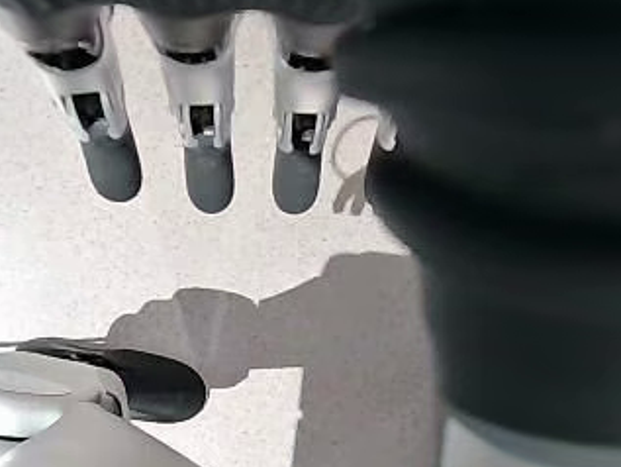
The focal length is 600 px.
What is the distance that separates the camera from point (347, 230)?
28.73 inches

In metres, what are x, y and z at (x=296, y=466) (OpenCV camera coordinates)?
(-0.014, 0.276, 0.683)

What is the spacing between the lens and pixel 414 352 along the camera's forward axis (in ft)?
2.395

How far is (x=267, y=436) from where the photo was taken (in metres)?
0.680

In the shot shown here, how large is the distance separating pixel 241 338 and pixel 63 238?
8.80 inches

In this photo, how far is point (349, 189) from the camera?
737mm

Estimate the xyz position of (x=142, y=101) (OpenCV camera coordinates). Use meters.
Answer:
(-0.184, -0.138, 0.680)

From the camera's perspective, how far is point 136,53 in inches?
27.03

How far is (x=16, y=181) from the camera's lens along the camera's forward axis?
61.5 centimetres

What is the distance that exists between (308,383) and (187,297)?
0.581 feet

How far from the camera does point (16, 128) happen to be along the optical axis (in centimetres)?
62.3

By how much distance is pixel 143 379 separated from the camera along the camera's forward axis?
611 mm

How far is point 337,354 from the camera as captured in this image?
0.709 meters

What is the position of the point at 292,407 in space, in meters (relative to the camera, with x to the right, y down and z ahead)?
(-0.020, 0.204, 0.689)
